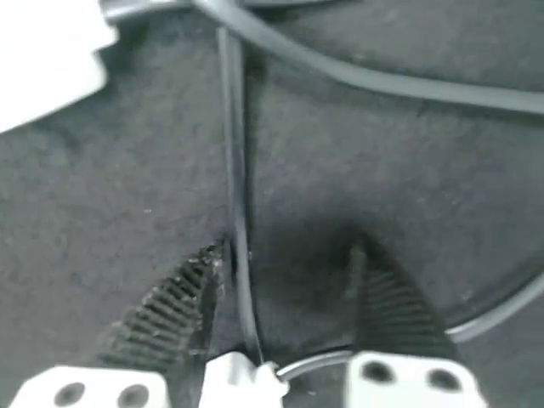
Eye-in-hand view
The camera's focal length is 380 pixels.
Question: Could you work out the distance between the point at [399, 71] and the point at [294, 215], in cm?
Answer: 4.5

Question: What distance separates the point at [529, 326] from the camera, in cm?
Answer: 12.4

Question: Does the gap between the lens and the point at [19, 17] exceed 4 cm? Yes or no?
Answer: yes

